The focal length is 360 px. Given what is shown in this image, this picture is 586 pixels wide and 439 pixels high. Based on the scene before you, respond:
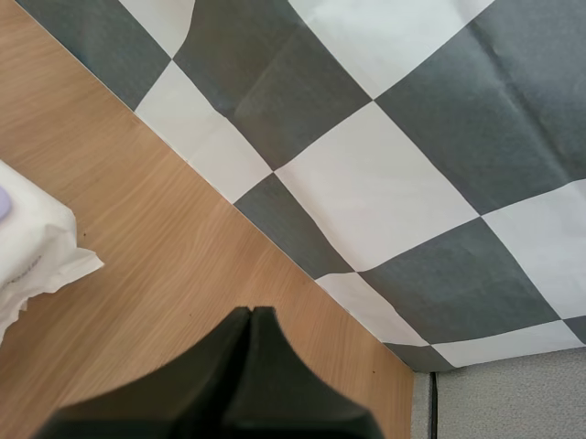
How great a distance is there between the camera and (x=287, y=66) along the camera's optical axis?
29.2 centimetres

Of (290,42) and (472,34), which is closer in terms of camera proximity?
(472,34)

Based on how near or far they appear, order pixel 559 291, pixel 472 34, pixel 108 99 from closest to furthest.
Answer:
pixel 472 34, pixel 559 291, pixel 108 99

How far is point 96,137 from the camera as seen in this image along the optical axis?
0.360 meters

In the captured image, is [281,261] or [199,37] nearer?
[199,37]

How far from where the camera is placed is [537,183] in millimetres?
294

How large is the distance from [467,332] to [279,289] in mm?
239

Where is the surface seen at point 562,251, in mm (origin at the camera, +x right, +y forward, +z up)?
(251, 330, -26)

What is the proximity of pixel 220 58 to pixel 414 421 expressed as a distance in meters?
0.557

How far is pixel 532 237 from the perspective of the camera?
13.04 inches

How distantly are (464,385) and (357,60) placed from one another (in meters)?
0.473

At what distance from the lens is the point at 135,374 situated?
301 mm

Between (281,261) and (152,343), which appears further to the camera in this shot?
(281,261)

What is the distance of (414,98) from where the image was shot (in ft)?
0.890

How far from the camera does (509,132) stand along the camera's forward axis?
0.885 ft

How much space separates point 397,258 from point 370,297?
0.092 m

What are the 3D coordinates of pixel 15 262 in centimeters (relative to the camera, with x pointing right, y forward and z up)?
(-17.3, 21.7, -2.4)

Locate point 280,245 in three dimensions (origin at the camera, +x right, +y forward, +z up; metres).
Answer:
(-0.019, 0.474, -0.030)

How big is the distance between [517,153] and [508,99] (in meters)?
0.048

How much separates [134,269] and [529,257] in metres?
0.383

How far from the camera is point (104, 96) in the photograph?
0.386 m

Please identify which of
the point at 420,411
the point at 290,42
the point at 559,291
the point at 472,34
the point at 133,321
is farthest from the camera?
the point at 420,411

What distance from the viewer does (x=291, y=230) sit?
44.7 centimetres
